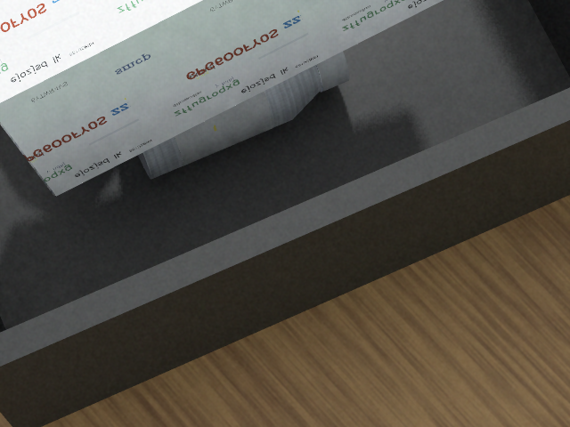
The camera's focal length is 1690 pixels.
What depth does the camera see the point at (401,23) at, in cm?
77.7
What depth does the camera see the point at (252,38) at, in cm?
64.9
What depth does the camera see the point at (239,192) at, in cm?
75.2
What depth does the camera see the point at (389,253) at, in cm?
70.9
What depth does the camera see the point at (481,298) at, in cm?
74.1
